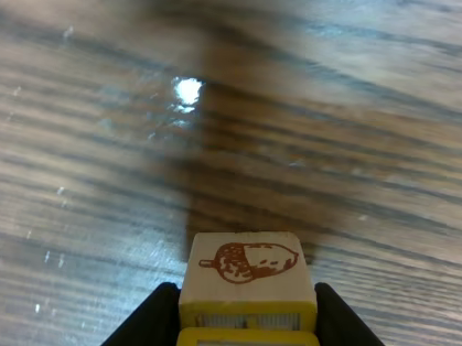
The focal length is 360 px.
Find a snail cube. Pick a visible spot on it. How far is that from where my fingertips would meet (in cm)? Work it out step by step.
Where the fingertips would meet: at (232, 303), depth ≈ 9.5 cm
Snail cube: at (248, 285), depth ≈ 8.1 cm
Ahead = object depth − fingertip depth = 8.1 − 9.5 = -1.4 cm
Right of the fingertips ≈ 0.4 cm
Down from the fingertips ≈ -0.9 cm
Total distance = √(ahead² + right² + down²) = √((-1.4)² + 0.4² + (-0.9)²) = 1.7 cm
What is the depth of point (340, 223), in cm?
10.3
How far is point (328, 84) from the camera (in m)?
0.090
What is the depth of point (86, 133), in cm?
9.5
